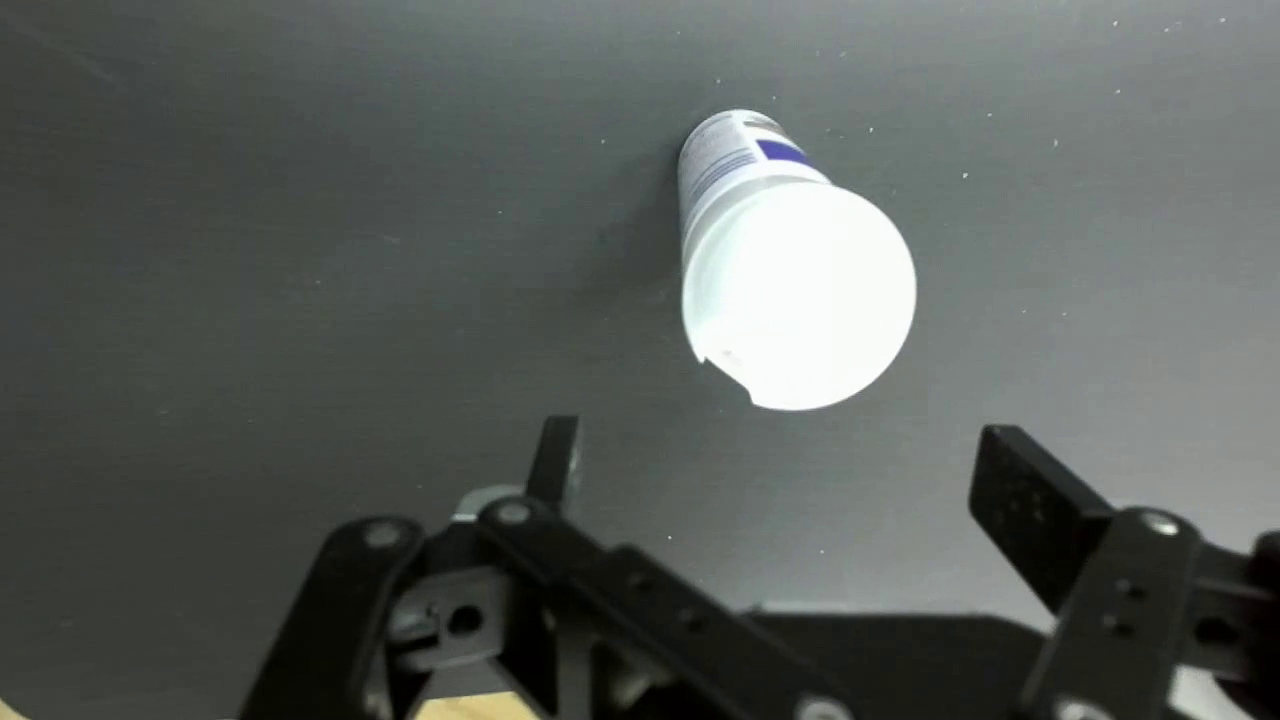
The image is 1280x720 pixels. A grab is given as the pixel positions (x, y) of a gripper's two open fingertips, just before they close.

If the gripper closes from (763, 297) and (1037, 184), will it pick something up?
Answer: No

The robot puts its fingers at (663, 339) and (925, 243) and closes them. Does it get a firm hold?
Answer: Yes

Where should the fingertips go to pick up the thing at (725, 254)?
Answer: [[658, 334], [918, 209]]

